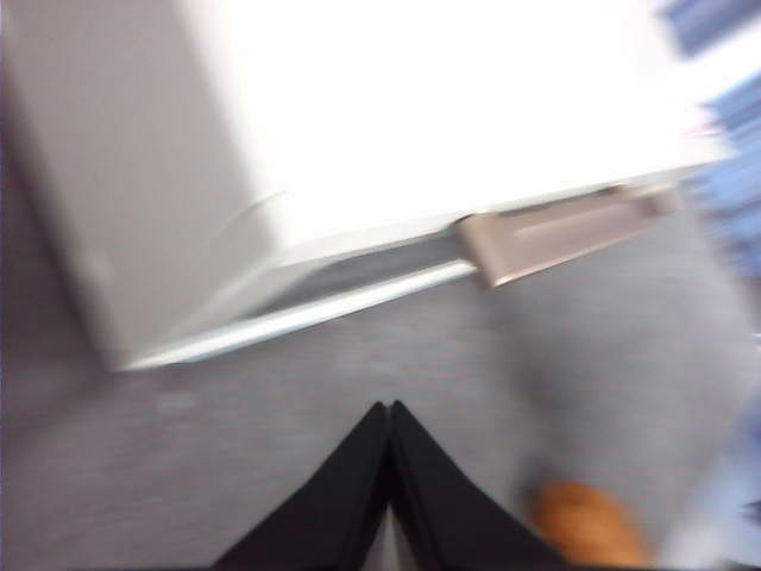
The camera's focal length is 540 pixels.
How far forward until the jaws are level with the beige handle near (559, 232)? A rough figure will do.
Approximately 0.11 m

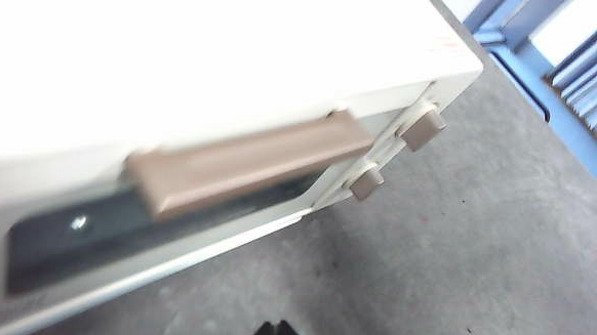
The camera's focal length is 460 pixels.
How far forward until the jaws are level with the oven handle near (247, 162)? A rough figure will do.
Approximately 0.10 m

